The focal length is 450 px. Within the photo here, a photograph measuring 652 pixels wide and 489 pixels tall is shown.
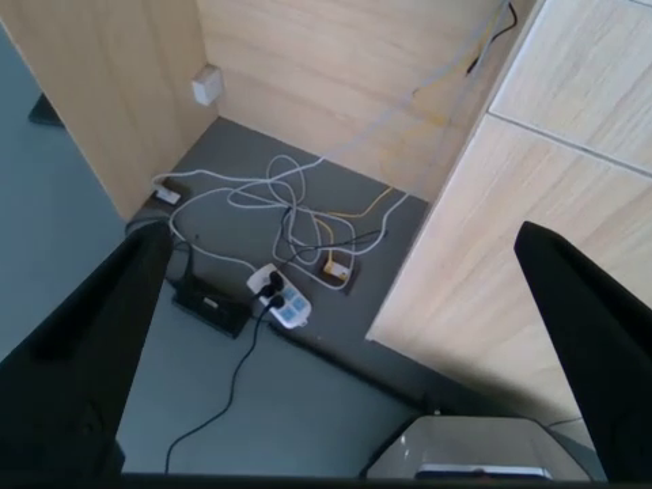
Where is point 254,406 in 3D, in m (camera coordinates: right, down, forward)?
(-0.153, 0.349, 0.975)

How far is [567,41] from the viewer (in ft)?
1.169

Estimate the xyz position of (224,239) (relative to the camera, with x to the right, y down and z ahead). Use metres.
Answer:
(-0.253, -0.011, 1.140)

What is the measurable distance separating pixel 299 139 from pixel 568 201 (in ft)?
2.878

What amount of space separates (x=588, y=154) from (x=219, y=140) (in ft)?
3.379

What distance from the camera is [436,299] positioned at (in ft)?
2.455

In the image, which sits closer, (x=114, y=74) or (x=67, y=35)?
(x=67, y=35)

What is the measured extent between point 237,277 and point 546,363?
0.679m

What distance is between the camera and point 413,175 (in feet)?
3.861

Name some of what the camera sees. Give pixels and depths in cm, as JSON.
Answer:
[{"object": "power strip", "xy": [281, 300], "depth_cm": 106.3}, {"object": "drawer fronts", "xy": [614, 82], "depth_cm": 36.6}]

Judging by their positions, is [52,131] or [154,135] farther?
[52,131]

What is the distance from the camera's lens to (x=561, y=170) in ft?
1.478

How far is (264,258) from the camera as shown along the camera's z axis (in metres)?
1.124

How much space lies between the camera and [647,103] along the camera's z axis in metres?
0.368

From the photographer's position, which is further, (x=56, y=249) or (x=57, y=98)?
(x=56, y=249)

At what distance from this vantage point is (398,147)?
1121 mm

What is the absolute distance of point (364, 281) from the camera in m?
1.121

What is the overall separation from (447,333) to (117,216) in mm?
856
